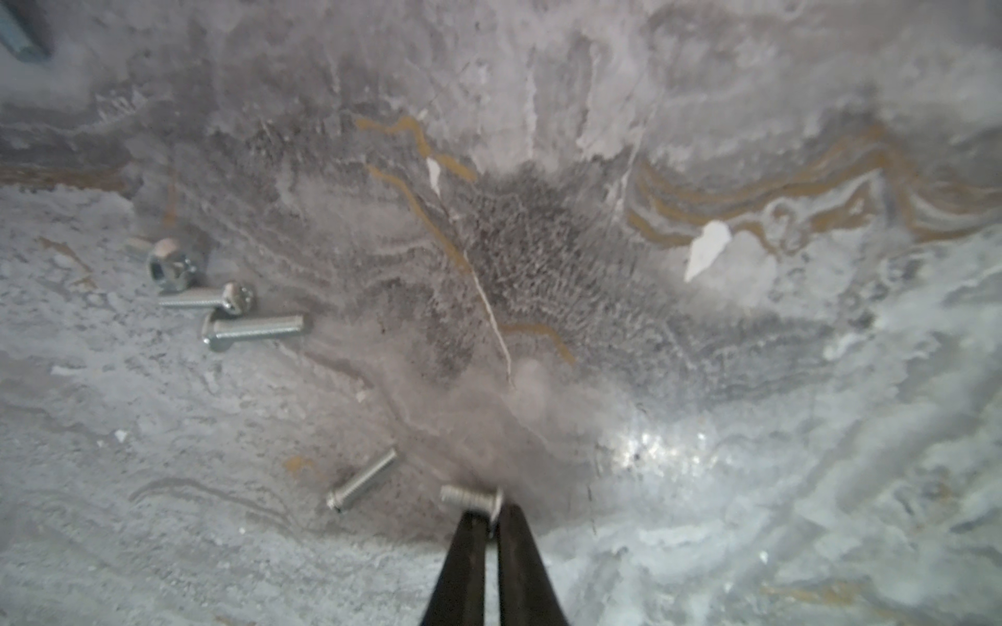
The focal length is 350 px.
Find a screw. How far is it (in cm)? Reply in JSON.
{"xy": [339, 498], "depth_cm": 9.1}
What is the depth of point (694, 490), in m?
0.089
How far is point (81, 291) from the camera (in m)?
0.088
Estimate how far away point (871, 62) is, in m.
0.067
